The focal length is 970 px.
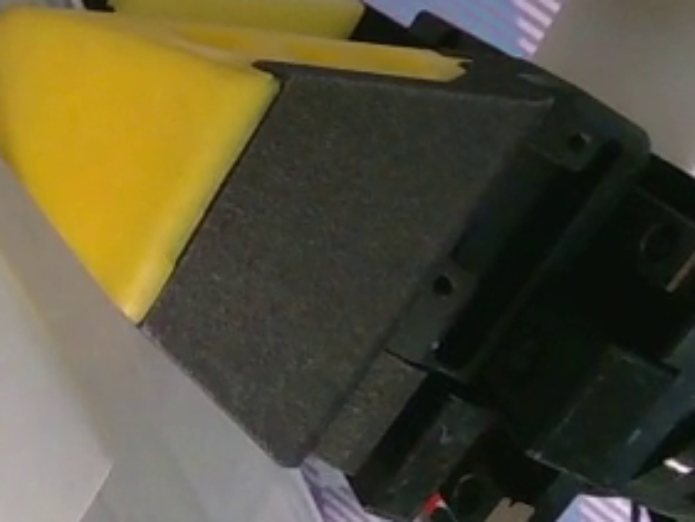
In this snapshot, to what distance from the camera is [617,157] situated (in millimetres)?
138

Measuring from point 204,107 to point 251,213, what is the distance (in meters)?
0.015

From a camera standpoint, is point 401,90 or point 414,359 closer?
point 401,90

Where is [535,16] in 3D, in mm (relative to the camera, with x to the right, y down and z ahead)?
(109, -145, 594)

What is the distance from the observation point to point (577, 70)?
18.1cm

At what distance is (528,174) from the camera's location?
0.139m

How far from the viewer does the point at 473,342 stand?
0.476 feet

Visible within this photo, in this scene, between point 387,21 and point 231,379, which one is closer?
point 231,379

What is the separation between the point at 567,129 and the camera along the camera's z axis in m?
0.134

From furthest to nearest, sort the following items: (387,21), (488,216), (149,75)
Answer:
1. (387,21)
2. (488,216)
3. (149,75)

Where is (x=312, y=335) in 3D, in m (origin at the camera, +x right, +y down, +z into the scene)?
(-0.005, 0.010, 0.130)

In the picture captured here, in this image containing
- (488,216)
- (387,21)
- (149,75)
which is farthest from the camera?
(387,21)

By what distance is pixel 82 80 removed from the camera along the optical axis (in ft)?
0.397

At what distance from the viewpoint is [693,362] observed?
5.40 inches

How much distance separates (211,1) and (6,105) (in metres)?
0.043

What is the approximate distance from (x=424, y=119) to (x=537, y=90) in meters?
0.017

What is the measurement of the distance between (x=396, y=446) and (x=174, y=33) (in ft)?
0.223

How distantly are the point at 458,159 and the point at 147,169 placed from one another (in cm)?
3.9

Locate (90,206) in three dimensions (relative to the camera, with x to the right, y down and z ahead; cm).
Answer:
(-3.3, -0.7, 12.2)

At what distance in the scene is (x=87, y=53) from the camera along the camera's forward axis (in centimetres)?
12.1

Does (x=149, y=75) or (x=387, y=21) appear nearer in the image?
(x=149, y=75)

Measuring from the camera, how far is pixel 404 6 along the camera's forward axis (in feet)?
2.008

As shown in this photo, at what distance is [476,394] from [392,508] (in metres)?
0.021
